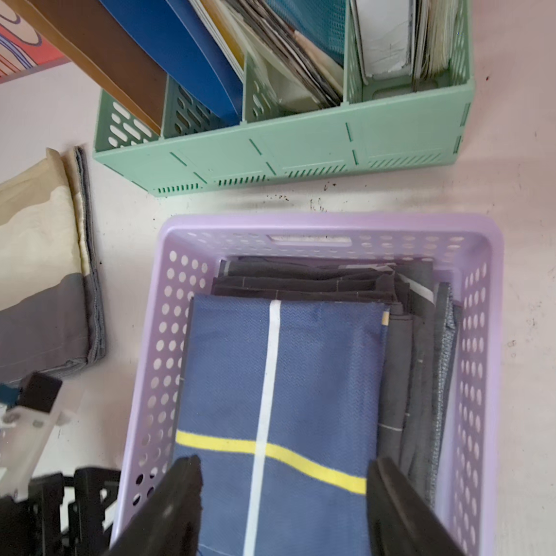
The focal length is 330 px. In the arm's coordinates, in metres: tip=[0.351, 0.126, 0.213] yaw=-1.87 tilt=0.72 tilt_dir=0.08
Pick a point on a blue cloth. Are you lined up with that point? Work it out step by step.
Blue cloth: pixel (311, 543)
Where the gripper would land if lowered vertically: (353, 415)
Offset right in the image: about -0.030 m
Offset up in the image: about -0.075 m
Image right, in the arm's axes = (cos(yaw), sin(yaw)) = (cos(-1.87), sin(-1.87)) = (-0.295, -0.956)
Image up, in the arm's axes = (-sin(yaw), cos(yaw)) = (0.956, -0.295)
Move = offset right * image right + offset up * image up = -0.030 * (-0.295, -0.956) + (-0.075) * (0.956, -0.295) = (-0.063, 0.051) m
Goal = tip + move = (0.351, 0.126) + (-0.063, 0.051) = (0.288, 0.177) m
Length of the move = sqrt((-0.063)^2 + 0.051^2) = 0.081 m
Lined up (within 0.02 m)? 0.081 >= 0.02, so no
